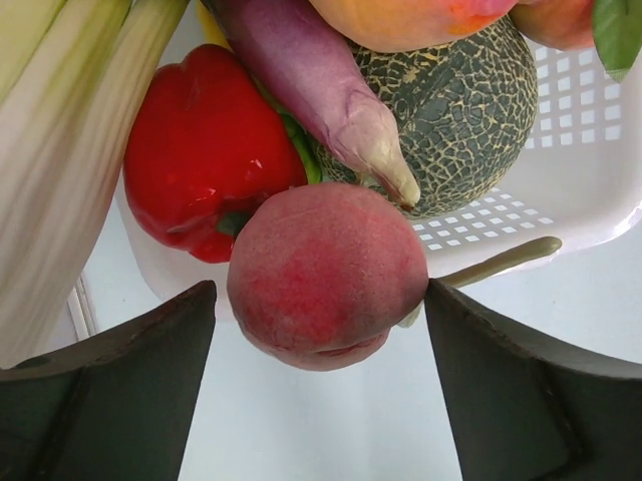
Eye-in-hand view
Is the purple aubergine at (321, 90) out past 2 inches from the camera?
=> yes
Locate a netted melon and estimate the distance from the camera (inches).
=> (456, 110), 6.3 inches
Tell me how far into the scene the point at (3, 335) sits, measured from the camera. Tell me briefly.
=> About 4.6 inches.
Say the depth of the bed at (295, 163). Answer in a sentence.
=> I can't tell, because I don't see any bed.
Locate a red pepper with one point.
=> (206, 150)
